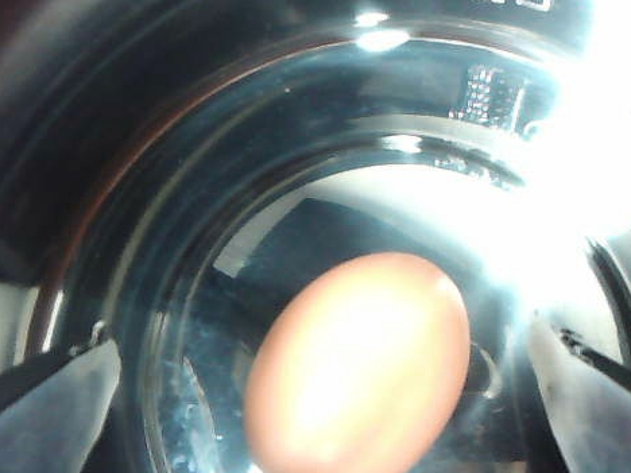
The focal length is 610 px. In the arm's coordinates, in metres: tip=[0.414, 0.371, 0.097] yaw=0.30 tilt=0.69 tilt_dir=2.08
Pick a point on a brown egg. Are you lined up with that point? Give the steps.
Brown egg: pixel (357, 379)
Going straight down, the gripper lands at: (327, 340)
Error right in the image: about 0.009 m
Error up in the image: about -0.009 m
Image right, in the arm's axes = (cos(yaw), sin(yaw)) = (cos(0.30), sin(0.30)) = (0.955, 0.296)
Image up, in the arm's axes = (-sin(yaw), cos(yaw)) = (-0.296, 0.955)
Move = error right * image right + error up * image up = 0.009 * (0.955, 0.296) + (-0.009) * (-0.296, 0.955) = (0.011, -0.006) m
New position = tip + move = (0.414, 0.371) + (0.011, -0.006) = (0.425, 0.365) m
Length of the move = sqrt(0.011^2 + (-0.006)^2) = 0.013 m
Lined up (within 0.02 m)? 0.013 < 0.02, so yes
